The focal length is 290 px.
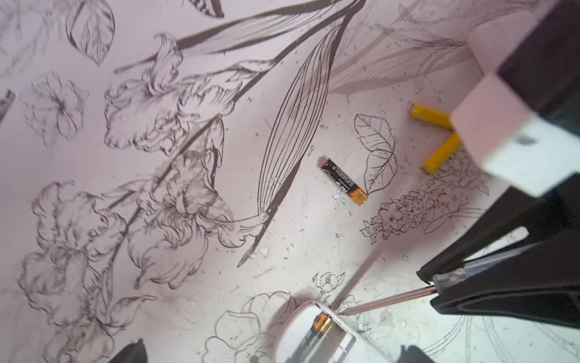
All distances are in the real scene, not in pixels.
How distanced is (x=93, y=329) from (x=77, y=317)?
0.61 inches

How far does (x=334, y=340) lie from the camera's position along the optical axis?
0.202 m

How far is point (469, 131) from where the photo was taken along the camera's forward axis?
0.106 metres

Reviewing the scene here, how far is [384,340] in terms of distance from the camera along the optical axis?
218 mm

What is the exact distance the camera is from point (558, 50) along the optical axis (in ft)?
0.291

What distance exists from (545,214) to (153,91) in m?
0.279

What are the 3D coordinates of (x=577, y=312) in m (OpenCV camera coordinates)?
(0.140, 0.060, 0.149)

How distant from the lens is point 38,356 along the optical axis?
0.657ft

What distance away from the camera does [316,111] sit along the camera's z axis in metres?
0.257

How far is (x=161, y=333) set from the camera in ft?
0.687

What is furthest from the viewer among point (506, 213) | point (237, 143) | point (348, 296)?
point (237, 143)

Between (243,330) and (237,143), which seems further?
(237,143)

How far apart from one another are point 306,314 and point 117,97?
0.760 feet

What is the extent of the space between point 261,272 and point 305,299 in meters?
0.038

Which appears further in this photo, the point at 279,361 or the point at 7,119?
the point at 7,119

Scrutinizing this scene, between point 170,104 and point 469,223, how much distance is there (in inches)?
10.49

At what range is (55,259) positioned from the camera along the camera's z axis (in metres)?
0.217

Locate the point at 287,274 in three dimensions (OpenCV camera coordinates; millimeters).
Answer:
(-3, 69, 225)

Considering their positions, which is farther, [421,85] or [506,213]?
[421,85]

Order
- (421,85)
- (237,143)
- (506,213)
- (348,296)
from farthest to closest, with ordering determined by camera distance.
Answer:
(421,85), (237,143), (348,296), (506,213)

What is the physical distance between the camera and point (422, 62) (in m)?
0.274

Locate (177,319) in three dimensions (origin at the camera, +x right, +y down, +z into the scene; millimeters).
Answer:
(-87, 99, 212)

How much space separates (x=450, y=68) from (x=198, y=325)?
29.5 cm
